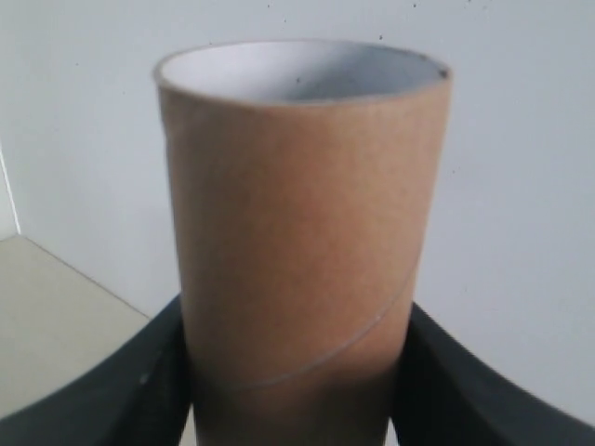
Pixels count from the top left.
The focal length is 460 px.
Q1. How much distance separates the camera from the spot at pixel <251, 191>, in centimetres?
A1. Roughly 6.2 centimetres

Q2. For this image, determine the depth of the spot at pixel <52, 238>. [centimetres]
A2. Roughly 74.6 centimetres

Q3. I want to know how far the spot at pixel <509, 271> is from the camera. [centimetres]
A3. Roughly 29.0 centimetres

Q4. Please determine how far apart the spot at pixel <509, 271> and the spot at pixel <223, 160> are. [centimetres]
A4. Roughly 27.5 centimetres

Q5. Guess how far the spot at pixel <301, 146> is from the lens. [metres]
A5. Roughly 0.059 metres

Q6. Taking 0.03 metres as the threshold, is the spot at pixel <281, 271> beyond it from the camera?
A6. Yep

